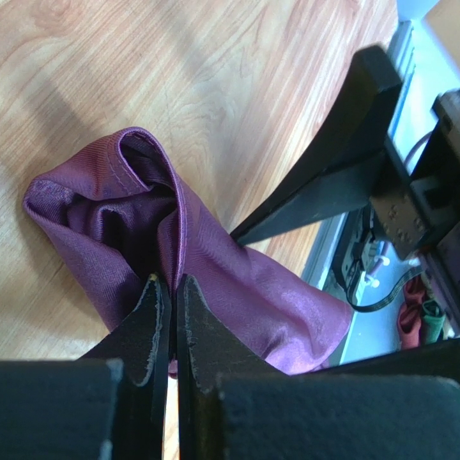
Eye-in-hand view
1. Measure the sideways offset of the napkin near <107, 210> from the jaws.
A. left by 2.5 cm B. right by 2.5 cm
A
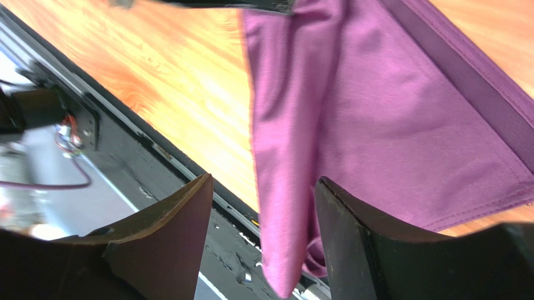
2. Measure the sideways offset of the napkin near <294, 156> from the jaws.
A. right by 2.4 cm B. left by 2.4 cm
A
